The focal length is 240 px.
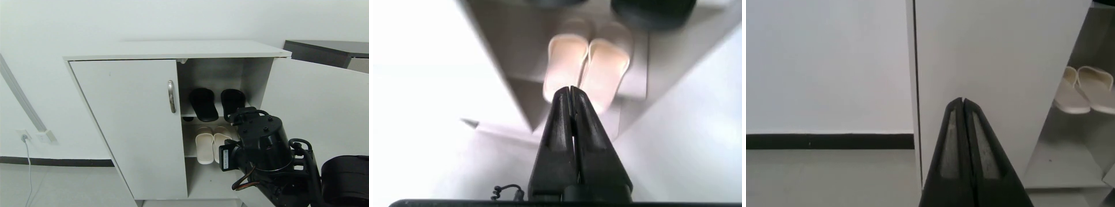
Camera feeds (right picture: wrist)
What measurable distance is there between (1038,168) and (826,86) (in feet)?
1.936

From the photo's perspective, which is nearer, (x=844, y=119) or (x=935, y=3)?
(x=935, y=3)

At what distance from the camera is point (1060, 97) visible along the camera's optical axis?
44.8cm

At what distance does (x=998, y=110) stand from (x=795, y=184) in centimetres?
62.7

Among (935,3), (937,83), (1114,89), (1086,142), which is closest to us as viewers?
(935,3)

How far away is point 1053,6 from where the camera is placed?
0.288 metres

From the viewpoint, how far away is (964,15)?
290 mm

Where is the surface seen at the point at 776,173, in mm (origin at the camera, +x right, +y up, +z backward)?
(-457, -210, -712)

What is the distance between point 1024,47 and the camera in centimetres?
31.8

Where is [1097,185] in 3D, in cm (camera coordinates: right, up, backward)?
(39.7, -19.6, -52.4)

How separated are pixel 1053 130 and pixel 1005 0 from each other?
503 mm

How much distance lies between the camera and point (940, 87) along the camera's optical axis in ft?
1.144

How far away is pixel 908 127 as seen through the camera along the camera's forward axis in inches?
28.34

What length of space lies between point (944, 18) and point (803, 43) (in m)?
0.430

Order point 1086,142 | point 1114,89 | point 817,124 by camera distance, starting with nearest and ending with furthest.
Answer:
point 1114,89
point 1086,142
point 817,124

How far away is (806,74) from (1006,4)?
537 millimetres

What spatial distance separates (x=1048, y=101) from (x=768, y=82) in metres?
0.674

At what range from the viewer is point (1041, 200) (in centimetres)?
61.1

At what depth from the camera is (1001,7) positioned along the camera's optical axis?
0.940 feet

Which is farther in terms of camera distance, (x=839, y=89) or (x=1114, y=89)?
(x=839, y=89)

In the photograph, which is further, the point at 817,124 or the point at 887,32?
the point at 817,124

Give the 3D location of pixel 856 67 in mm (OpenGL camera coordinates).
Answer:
(-185, 91, -615)

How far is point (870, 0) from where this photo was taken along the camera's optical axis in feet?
1.722
